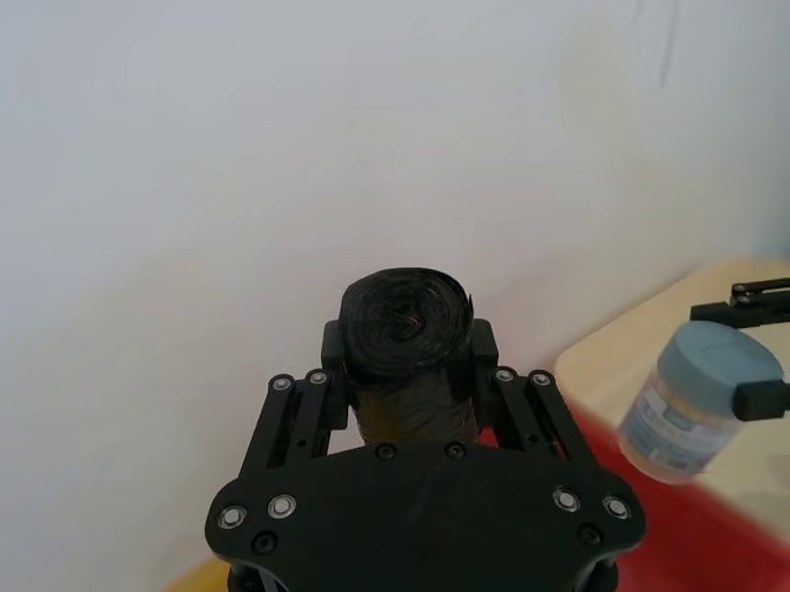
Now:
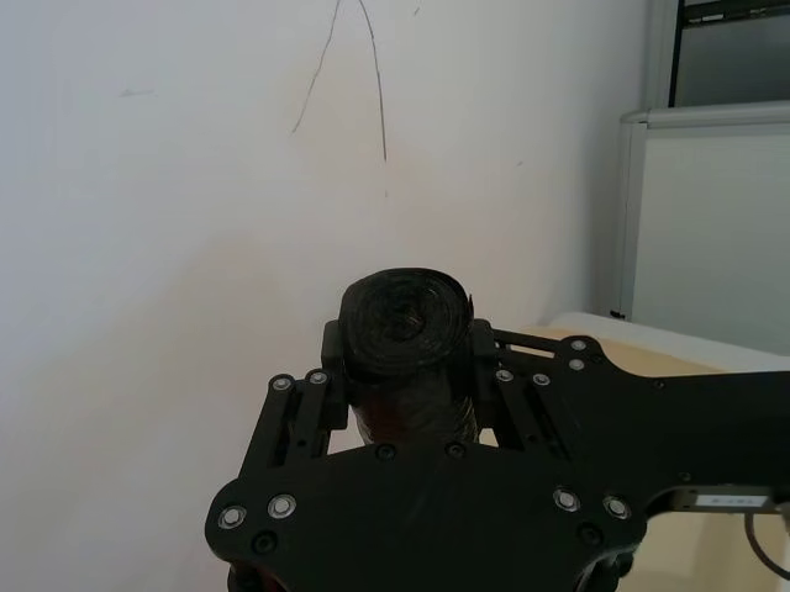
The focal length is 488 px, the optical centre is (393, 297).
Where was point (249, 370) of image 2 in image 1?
[545, 218]
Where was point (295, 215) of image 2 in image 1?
[594, 120]
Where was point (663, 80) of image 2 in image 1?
out of view
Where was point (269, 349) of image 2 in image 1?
[558, 209]
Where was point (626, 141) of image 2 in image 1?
out of view
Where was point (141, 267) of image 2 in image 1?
[517, 130]
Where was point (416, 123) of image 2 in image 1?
[681, 70]
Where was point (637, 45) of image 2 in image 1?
out of view
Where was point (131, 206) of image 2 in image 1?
[523, 93]
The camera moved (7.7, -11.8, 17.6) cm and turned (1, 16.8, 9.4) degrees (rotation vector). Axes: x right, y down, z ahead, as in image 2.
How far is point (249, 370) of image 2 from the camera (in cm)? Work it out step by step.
In image 1: (545, 218)
Lens distortion: small
With the camera's turn undone = (545, 218) rotated by (-1, -16.8, -9.4) degrees = (384, 219)
Shift in y = 219 - 370 = -151 px
Pixels from centre = 219 - 297 = -78 px
Depth = (focal length * move down - pixels from centre * move ahead) / shift = (488 * (-11.8) - (-78) * 17.6) / (-151) = (-5758.4 - (-1372.8)) / (-151) = -4385.6 / (-151) = 29.0 cm
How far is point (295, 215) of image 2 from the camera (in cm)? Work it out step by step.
In image 1: (594, 120)
Lens distortion: small
With the camera's turn undone = (594, 120) rotated by (-1, -16.8, -9.4) degrees = (413, 123)
Shift in x = 413 - 295 = 118 px
Pixels from centre = 413 - 393 = 20 px
Depth = (focal length * move right - pixels from centre * move ahead) / shift = (488 * 7.7 - 20 * 17.6) / 118 = (3757.6 - 352) / 118 = 3405.6 / 118 = 28.9 cm
